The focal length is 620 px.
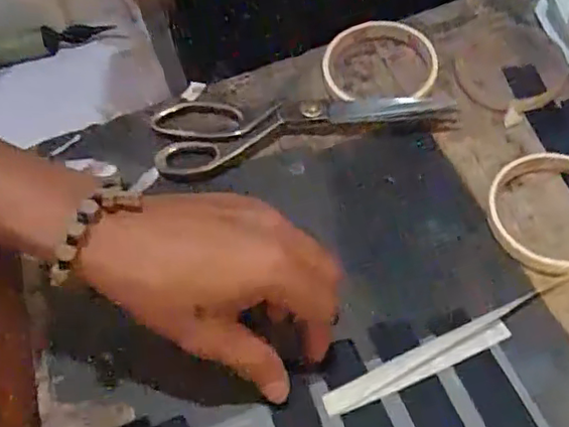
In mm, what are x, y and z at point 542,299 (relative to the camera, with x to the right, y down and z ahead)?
(159, 53, 376)

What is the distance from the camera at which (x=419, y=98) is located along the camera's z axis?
18.12 inches

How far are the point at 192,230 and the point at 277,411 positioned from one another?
118 mm

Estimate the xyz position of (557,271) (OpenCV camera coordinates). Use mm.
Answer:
(172, 36, 385)

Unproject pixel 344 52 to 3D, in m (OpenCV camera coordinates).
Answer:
(0.050, -0.132, 0.500)

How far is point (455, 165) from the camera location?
17.52 inches

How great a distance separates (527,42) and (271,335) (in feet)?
1.058

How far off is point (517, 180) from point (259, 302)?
22.0 cm

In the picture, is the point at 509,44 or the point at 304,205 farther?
the point at 509,44

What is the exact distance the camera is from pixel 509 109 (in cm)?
45.5

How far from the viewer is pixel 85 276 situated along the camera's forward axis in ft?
0.953

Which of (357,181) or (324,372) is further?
(357,181)

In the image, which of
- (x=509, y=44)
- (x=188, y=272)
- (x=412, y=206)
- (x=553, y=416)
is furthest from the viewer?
(x=509, y=44)

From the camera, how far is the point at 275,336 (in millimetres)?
328

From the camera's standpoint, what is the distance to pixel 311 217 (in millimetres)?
438

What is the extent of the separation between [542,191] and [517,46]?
0.134 m

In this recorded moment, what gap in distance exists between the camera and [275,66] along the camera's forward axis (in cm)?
50.0

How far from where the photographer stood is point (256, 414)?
13.82 inches

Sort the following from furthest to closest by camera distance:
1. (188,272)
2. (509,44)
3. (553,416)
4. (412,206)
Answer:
(509,44) > (412,206) > (553,416) > (188,272)

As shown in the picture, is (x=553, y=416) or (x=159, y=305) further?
(x=553, y=416)

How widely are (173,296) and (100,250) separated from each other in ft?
0.135

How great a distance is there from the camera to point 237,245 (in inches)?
12.12

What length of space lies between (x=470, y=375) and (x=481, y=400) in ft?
0.049
